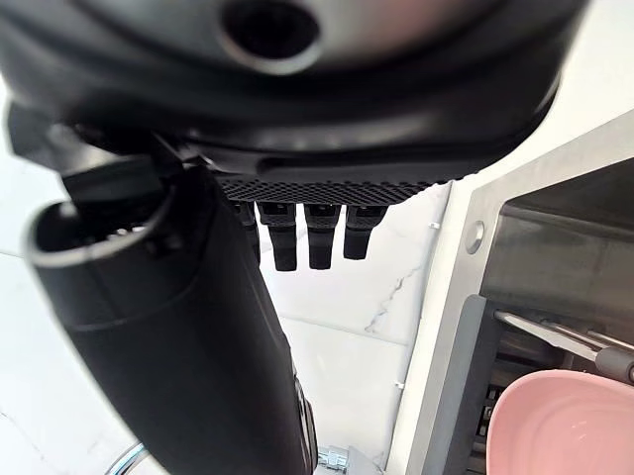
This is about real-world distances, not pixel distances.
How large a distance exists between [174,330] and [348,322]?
0.532m

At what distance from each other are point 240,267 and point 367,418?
1.988 ft

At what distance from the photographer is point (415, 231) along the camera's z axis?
0.541m

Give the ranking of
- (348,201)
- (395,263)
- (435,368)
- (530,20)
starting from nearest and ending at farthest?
(530,20), (348,201), (435,368), (395,263)

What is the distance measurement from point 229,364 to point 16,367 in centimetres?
71.4

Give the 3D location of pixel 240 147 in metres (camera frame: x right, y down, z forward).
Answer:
(-0.014, -0.019, 0.056)

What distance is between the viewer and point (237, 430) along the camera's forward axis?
6.6 cm

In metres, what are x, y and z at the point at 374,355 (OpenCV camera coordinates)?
(0.111, 0.202, 0.562)

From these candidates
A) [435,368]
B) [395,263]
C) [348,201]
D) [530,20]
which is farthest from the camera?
[395,263]

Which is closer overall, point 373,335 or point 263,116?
point 263,116

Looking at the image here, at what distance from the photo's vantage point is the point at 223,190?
6.7 cm

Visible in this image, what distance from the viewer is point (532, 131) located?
0.061 m

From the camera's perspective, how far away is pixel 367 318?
22.00 inches

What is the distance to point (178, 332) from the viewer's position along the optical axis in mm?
51

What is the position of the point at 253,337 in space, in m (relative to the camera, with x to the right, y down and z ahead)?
(-0.014, 0.020, 0.066)

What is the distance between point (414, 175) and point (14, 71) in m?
0.072

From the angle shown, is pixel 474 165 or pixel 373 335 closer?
pixel 474 165

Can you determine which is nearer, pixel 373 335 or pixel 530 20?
pixel 530 20

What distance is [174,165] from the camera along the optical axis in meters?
0.053

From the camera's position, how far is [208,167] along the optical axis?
0.061 metres

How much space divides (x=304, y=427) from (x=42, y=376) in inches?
25.99

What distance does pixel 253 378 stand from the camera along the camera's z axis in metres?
0.067

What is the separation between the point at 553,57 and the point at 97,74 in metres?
0.074
